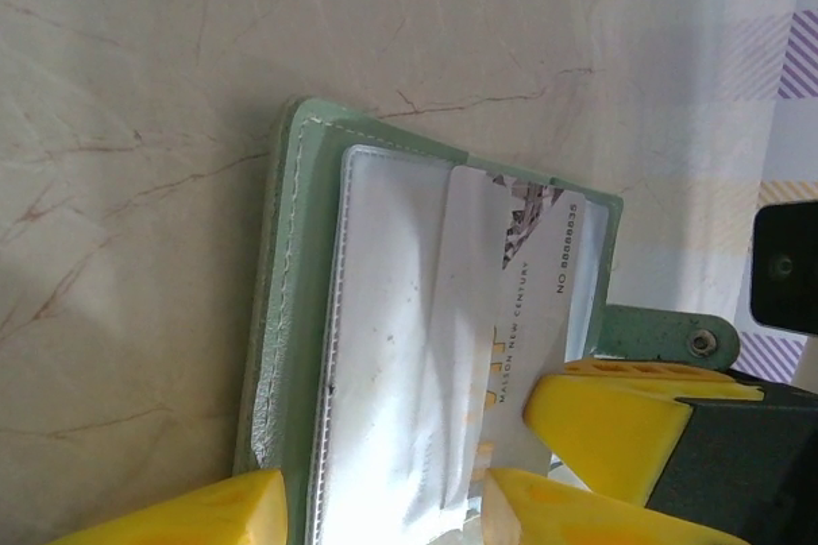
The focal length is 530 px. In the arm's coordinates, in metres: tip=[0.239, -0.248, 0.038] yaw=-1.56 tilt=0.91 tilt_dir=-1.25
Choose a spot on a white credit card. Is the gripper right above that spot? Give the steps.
White credit card: pixel (541, 282)
Spot straight below the gripper: (336, 475)
Offset right in the image ≈ 0.077 m
Offset up in the image ≈ 0.026 m
Image right, in the arm's axes = (cos(yaw), sin(yaw)) = (cos(-1.56), sin(-1.56)) = (0.011, -1.000)
Image up, in the arm's axes = (-sin(yaw), cos(yaw)) = (1.000, 0.011)
Move = offset right * image right + offset up * image up = 0.077 * (0.011, -1.000) + 0.026 * (1.000, 0.011) = (0.027, -0.077) m
Goal = tip + move = (0.239, -0.248) + (0.027, -0.077) = (0.266, -0.325) m
Length of the move = sqrt(0.027^2 + (-0.077)^2) = 0.082 m
Lined up (within 0.02 m)? 0.082 >= 0.02, so no
